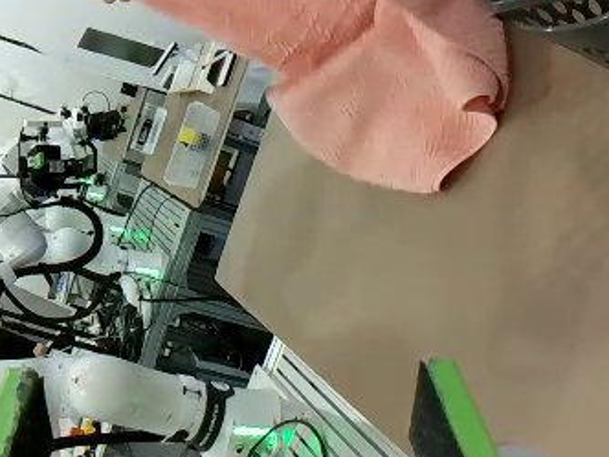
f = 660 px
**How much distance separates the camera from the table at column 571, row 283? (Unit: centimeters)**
54.1cm.

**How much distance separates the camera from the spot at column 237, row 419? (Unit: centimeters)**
112.1cm.

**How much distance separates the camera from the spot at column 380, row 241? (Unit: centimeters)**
82.7cm.

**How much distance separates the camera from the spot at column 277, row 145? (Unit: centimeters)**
122.3cm.

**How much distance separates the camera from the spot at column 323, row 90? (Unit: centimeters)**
80.1cm.

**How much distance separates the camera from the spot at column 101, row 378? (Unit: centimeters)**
101.4cm.

